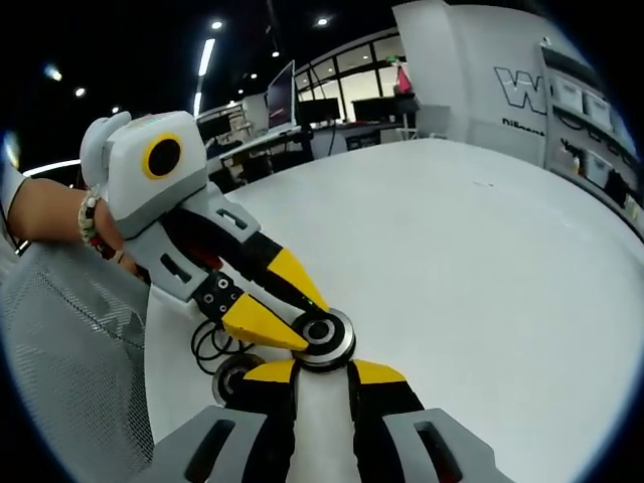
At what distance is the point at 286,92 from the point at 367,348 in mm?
701

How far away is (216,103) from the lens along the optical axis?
308.8cm

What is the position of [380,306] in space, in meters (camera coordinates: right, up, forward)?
(0.043, -0.039, 0.156)

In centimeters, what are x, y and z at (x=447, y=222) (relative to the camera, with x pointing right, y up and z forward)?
(15.3, 4.2, 23.1)

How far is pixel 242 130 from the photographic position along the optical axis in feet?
10.110

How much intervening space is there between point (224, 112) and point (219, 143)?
4.147 ft

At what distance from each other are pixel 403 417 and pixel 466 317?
112 mm

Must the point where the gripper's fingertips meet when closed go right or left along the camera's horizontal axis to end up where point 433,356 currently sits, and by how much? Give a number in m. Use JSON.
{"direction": "right", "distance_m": 0.066}

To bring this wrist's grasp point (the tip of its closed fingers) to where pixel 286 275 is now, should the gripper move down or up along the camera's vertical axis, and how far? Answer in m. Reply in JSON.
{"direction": "up", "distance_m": 0.050}

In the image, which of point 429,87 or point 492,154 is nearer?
point 492,154

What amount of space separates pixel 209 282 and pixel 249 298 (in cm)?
2.4

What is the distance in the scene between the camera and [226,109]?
10.678 feet

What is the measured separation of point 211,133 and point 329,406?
3.309 m

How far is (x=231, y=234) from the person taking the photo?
0.414ft

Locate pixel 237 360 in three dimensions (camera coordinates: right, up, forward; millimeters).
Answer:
(-55, -66, 115)

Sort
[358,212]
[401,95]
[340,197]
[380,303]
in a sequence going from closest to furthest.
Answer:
[380,303], [358,212], [340,197], [401,95]

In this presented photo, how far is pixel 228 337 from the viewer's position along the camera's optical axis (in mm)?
151

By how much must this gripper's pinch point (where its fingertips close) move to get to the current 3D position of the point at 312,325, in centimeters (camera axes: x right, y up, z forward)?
(-1.2, 1.8, 0.4)

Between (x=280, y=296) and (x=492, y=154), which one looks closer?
(x=280, y=296)

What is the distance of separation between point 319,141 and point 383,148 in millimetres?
1308

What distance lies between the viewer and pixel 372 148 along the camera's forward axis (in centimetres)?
66.0

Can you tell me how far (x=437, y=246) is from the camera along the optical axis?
20.0cm

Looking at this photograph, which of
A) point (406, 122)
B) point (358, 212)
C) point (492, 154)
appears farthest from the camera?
point (406, 122)

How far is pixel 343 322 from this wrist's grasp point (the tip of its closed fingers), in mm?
22

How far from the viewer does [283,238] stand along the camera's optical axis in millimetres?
260

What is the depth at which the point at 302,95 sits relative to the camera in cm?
321.2
